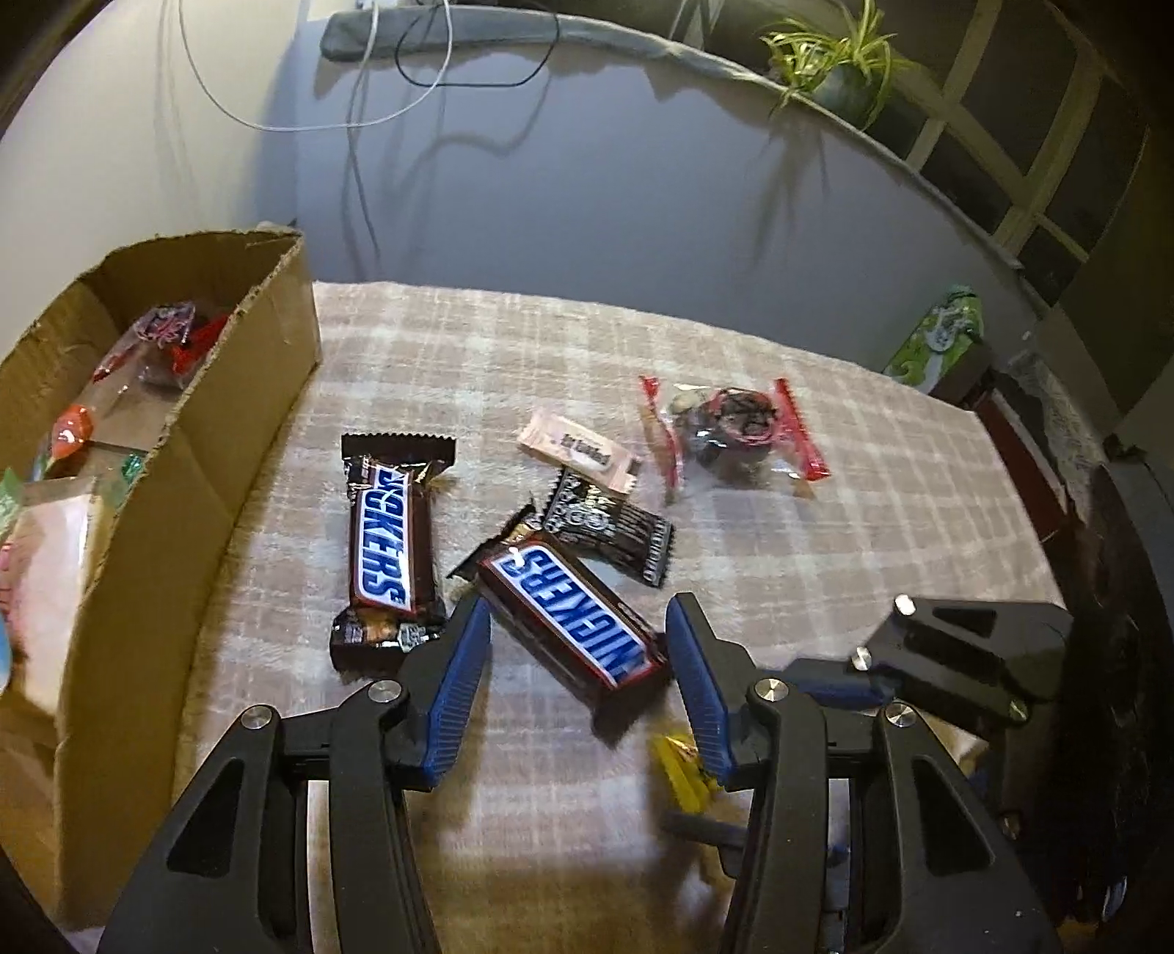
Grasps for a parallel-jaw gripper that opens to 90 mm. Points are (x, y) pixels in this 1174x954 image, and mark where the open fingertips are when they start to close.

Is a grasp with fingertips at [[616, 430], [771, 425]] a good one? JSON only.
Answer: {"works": false, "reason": "blocked"}

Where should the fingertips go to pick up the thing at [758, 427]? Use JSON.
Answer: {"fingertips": [[620, 374], [777, 482]]}

